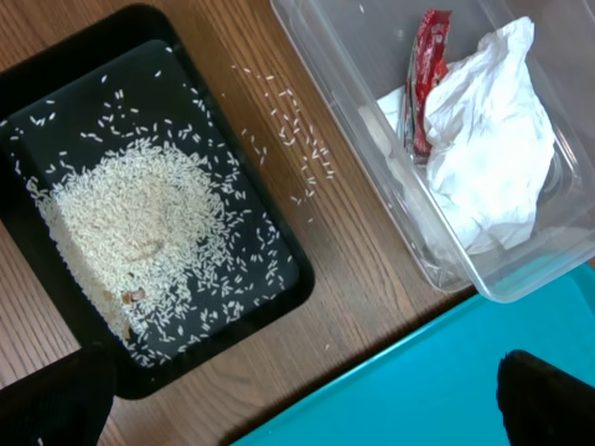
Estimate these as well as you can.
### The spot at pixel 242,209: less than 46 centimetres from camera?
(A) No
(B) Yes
B

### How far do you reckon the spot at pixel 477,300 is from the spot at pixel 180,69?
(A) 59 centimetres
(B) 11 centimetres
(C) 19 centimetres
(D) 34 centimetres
D

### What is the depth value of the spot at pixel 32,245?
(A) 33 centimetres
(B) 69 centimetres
A

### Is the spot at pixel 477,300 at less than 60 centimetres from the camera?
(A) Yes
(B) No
A

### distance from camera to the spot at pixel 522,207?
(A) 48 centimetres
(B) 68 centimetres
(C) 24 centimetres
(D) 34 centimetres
D

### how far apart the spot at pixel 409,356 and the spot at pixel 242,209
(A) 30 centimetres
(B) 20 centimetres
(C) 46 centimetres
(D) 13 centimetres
B

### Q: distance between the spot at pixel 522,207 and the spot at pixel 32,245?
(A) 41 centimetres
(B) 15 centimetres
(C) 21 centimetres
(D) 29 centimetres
A

